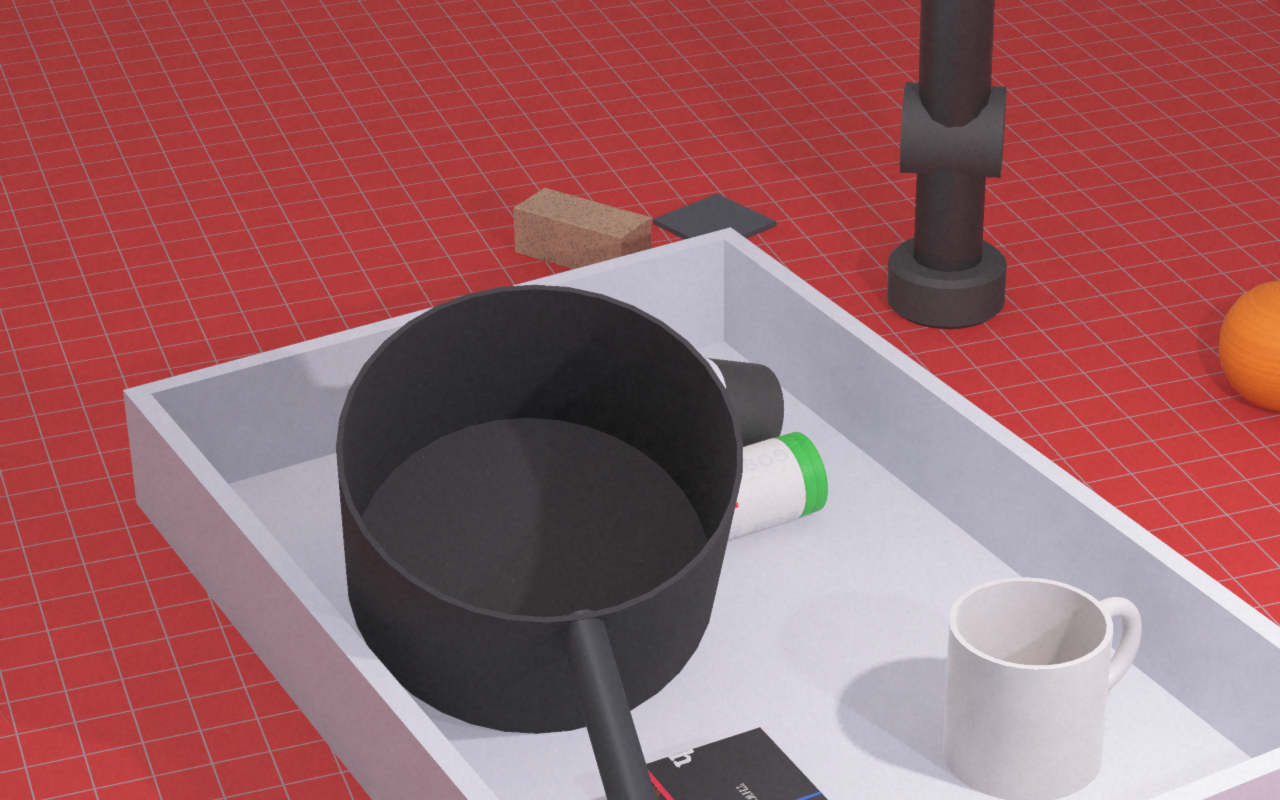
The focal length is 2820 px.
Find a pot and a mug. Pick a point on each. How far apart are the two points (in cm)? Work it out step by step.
Pot: pixel (538, 512), depth ≈ 149.4 cm
Mug: pixel (1030, 706), depth ≈ 134.1 cm
Difference in the image plane ≈ 25.4 cm
Depth difference = 149.4 - 134.1 = 15.3 cm
Total distance = sqrt(difference in the image plane^2 + depth difference^2) = sqrt(25.4^2 + 15.3^2) = 29.7 cm
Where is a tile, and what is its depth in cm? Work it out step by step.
Position in the image: (714, 218)
Edges: (657, 217), (764, 215)
Apparent size = sqrt((764 - 657)^2 + (217 - 215)^2) = 107 px
Real size ≈ 7.3 cm
Distance = focal length * real size / apparent size = 2820 * 7.3 / 107 = 192.4 cm
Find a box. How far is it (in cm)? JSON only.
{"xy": [577, 230], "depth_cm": 185.8}
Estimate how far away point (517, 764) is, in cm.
140.1
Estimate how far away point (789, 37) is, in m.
2.22
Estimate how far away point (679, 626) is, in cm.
139.5
